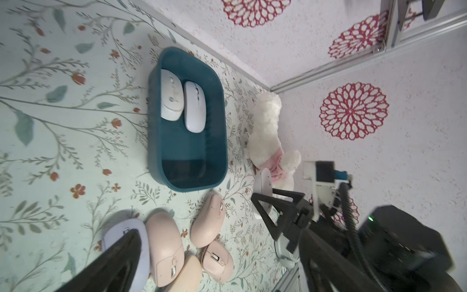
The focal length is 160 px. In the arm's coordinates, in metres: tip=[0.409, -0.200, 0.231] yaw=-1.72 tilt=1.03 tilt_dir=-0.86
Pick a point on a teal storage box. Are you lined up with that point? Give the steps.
Teal storage box: at (187, 156)
Spot straight below the gripper: (110, 207)
Error right in the image ≈ 0.130 m
Error up in the image ≈ 0.087 m
Image right, in the arm's axes = (cos(yaw), sin(yaw)) = (cos(-1.72), sin(-1.72)) = (-0.149, -0.989)
Image up, in the arm's axes = (-sin(yaw), cos(yaw)) = (0.989, -0.149)
Move = error right × image right + error up × image up = 0.130 × (-0.149, -0.989) + 0.087 × (0.989, -0.149) = (0.067, -0.142) m
Goal = tip + move = (0.409, -0.200) + (0.067, -0.142) = (0.476, -0.342) m
Length of the move = √(0.067² + (-0.142)²) = 0.157 m
Lined up (within 0.02 m)? 0.157 ≥ 0.02, so no
